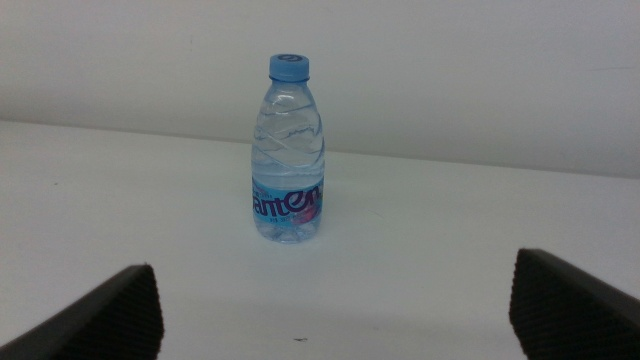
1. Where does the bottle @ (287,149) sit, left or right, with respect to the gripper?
left
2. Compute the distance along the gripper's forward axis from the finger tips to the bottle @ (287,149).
9.6 in
